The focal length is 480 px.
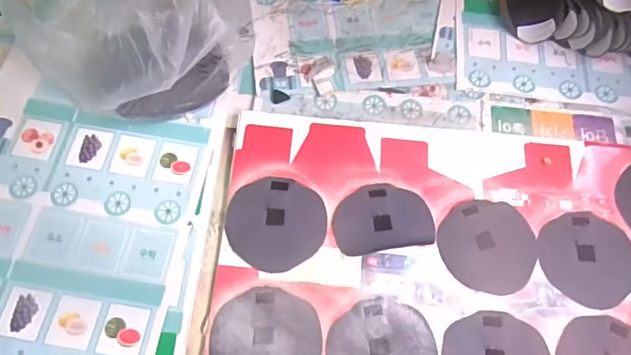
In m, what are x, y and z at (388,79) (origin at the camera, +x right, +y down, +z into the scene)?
(0.130, -0.176, 0.859)

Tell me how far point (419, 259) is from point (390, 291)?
0.222 ft

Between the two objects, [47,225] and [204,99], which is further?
[204,99]

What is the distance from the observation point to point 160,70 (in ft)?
2.00

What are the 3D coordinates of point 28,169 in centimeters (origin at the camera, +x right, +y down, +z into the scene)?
(-45.7, -1.3, 76.2)

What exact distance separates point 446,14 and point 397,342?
24.89 inches

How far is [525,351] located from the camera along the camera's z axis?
672mm

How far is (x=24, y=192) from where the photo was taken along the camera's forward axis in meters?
0.74

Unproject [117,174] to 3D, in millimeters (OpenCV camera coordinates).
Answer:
(-316, -5, 765)

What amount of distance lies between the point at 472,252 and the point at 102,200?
1.894ft

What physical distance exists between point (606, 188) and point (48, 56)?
890mm

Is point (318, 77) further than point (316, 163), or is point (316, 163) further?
point (318, 77)

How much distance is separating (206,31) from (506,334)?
0.60 meters

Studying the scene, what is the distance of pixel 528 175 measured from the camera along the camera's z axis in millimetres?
789

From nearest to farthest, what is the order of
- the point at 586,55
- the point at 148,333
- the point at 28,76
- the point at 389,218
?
the point at 148,333 < the point at 389,218 < the point at 28,76 < the point at 586,55

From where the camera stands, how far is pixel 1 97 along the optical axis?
0.81m

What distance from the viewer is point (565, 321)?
69.3 centimetres

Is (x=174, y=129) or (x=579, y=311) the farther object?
(x=174, y=129)

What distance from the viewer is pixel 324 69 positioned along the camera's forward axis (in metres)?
0.87

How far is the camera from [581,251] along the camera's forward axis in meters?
0.74

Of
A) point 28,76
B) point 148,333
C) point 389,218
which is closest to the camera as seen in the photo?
point 148,333

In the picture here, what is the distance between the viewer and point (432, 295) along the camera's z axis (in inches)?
27.60

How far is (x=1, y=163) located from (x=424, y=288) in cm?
69.1
